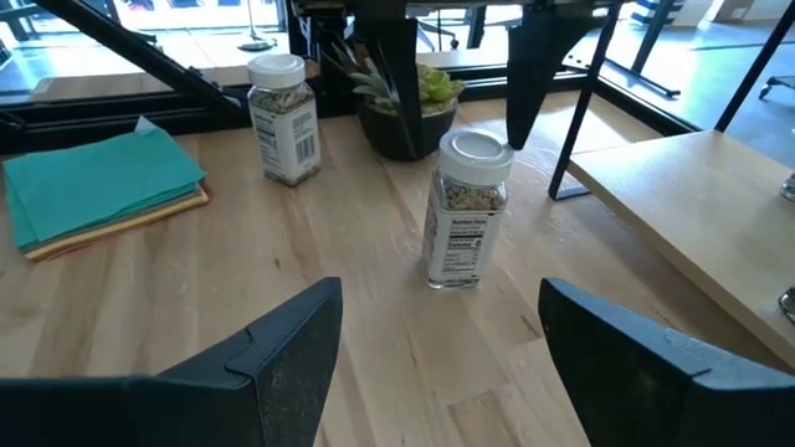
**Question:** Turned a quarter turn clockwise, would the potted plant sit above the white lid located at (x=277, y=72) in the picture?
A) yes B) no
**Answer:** B) no

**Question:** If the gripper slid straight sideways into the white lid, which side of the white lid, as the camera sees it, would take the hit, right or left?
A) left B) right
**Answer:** B) right

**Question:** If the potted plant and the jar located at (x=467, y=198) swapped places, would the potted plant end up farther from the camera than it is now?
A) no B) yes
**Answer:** A) no

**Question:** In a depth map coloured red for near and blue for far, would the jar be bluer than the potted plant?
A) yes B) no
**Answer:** B) no

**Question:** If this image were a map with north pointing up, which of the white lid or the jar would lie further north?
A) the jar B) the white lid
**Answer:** B) the white lid

